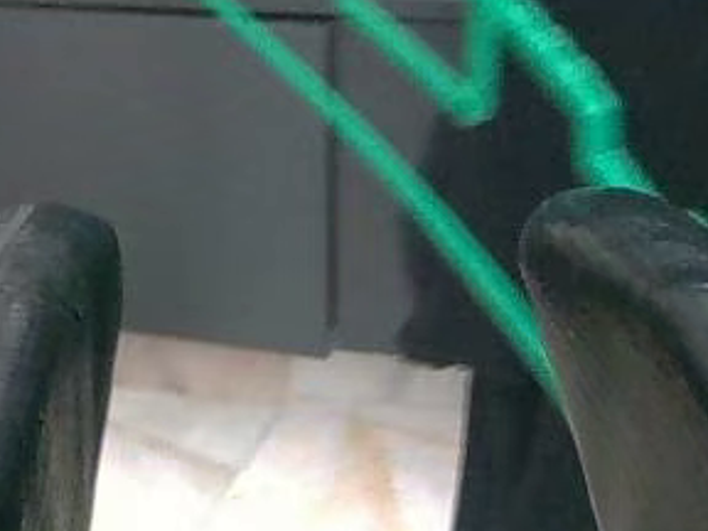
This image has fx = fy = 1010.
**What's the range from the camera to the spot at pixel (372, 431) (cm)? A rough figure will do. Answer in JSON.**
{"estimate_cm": 109}

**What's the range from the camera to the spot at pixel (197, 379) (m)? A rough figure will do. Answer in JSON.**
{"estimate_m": 1.14}

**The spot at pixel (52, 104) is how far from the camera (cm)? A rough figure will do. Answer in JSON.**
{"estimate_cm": 77}

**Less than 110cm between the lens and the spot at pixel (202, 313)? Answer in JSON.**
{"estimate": true}

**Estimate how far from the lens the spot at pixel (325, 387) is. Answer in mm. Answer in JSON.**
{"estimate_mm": 1132}

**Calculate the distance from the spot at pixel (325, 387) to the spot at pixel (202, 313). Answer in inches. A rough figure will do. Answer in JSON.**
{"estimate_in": 11}

